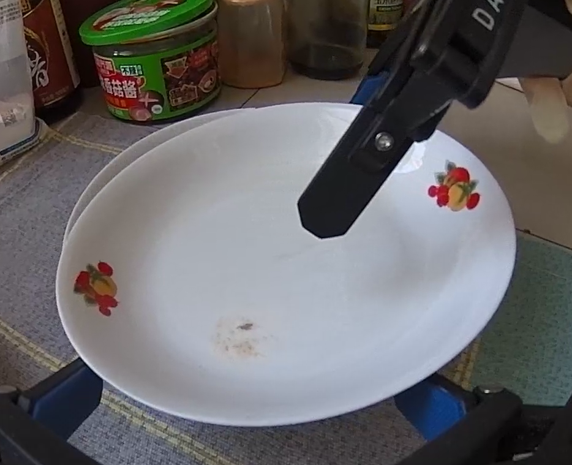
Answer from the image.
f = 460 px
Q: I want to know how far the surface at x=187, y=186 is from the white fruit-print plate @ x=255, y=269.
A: roughly 57 millimetres
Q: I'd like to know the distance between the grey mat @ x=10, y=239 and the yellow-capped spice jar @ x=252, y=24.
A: That's roughly 235 millimetres.
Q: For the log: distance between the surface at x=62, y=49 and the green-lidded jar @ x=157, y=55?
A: Roughly 95 millimetres.
